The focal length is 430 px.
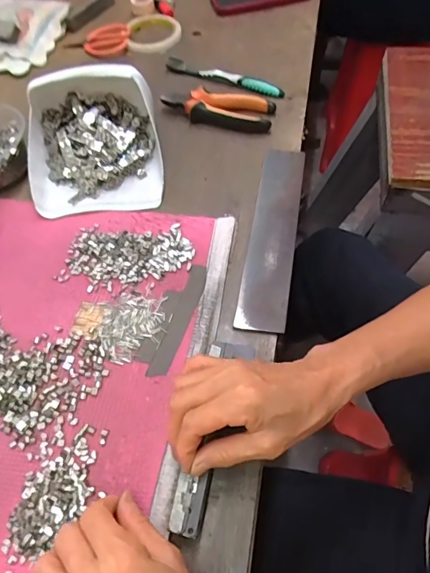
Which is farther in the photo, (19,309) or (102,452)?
(19,309)

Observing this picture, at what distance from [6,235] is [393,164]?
486mm

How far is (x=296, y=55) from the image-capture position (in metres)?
0.65

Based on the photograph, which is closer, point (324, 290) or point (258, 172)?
point (258, 172)

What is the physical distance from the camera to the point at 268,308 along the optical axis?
0.42 m

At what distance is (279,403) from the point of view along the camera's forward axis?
29.1cm

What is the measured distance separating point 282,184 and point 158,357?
248mm

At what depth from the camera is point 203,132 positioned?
0.57 metres

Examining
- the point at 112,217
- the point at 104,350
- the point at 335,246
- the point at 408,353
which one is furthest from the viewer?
the point at 335,246

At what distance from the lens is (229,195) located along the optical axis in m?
0.51

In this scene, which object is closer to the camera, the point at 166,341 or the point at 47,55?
the point at 166,341

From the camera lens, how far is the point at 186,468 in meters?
0.31

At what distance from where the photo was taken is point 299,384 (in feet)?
0.99

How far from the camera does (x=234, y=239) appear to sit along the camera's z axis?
467mm

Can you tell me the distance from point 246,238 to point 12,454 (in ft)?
0.99

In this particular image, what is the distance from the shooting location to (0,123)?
546 mm

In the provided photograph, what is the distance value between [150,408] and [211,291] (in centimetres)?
12.6

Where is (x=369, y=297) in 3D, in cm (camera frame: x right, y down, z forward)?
(24.0, 1.7, 66.8)

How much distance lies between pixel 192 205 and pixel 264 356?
8.33 inches

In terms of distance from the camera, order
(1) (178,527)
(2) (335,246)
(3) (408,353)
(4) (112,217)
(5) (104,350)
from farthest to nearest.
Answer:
(2) (335,246)
(4) (112,217)
(5) (104,350)
(3) (408,353)
(1) (178,527)

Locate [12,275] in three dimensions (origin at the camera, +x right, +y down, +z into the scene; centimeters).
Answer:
(-21.3, -1.1, 45.1)

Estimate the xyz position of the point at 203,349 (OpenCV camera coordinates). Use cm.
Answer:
(-1.1, 5.8, 39.7)

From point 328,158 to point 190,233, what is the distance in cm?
118.4
